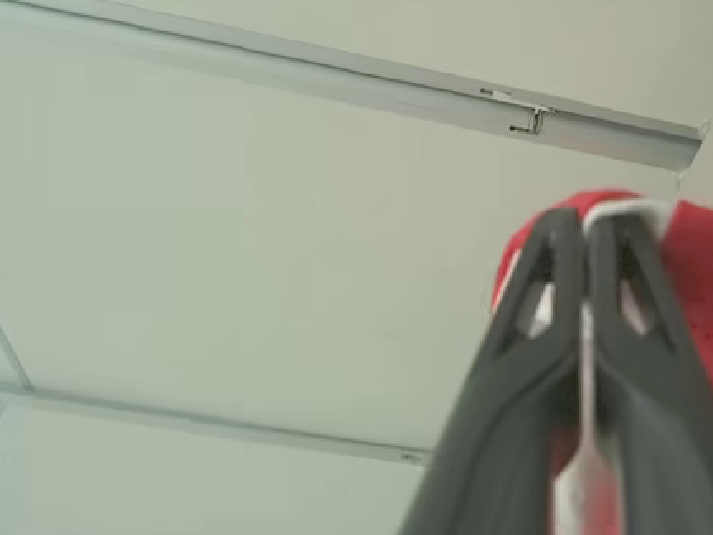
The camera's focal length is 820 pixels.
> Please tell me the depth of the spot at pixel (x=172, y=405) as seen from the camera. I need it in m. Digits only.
1.480
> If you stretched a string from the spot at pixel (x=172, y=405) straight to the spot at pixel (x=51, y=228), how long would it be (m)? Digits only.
0.444
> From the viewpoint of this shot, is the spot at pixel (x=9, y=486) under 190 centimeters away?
yes
